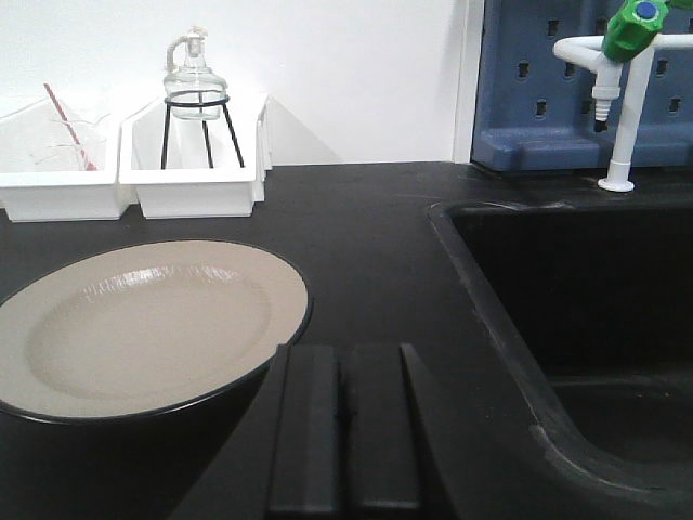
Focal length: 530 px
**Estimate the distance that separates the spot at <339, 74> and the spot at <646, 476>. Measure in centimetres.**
65.0 centimeters

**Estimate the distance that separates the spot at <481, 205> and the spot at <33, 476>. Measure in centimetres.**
54.4 centimeters

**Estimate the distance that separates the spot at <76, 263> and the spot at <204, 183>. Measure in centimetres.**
20.7 centimeters

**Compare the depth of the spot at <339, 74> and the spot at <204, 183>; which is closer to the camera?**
the spot at <204, 183>

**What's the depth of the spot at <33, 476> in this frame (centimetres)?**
31.3 centimeters

